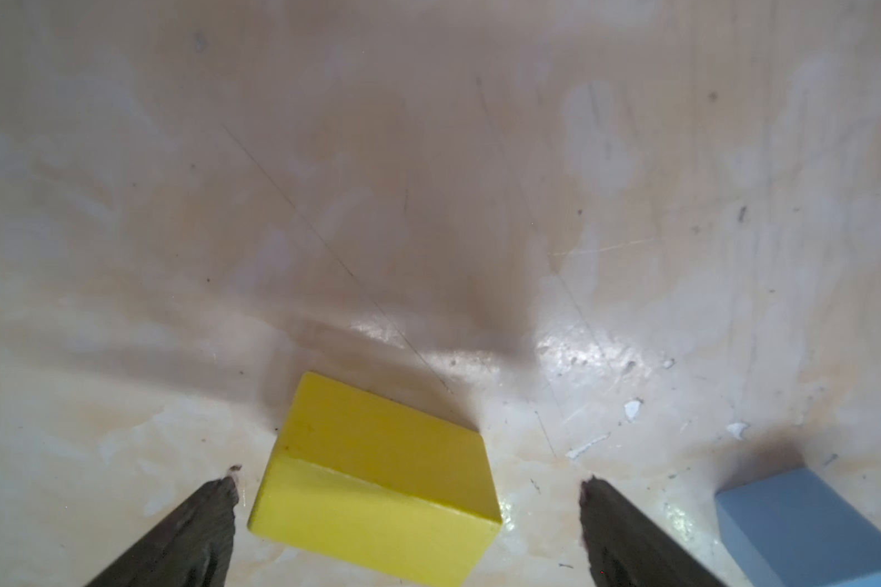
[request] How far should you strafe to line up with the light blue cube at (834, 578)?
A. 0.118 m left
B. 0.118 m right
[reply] B
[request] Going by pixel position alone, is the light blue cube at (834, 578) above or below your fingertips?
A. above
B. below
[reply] B
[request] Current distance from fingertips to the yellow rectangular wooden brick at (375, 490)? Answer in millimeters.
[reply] 12 mm.
